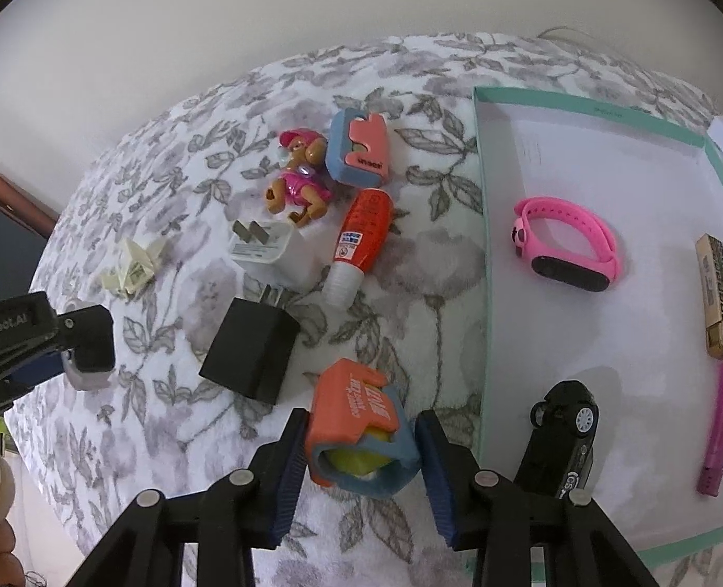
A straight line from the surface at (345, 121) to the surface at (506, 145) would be 0.117 metres long.
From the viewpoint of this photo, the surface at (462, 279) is 0.171 metres away.
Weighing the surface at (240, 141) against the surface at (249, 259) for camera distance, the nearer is the surface at (249, 259).
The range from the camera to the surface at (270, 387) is 0.162 metres.
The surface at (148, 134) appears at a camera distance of 0.445 metres.
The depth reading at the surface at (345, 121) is 0.211 metres.
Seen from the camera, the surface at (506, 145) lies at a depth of 0.198 metres.
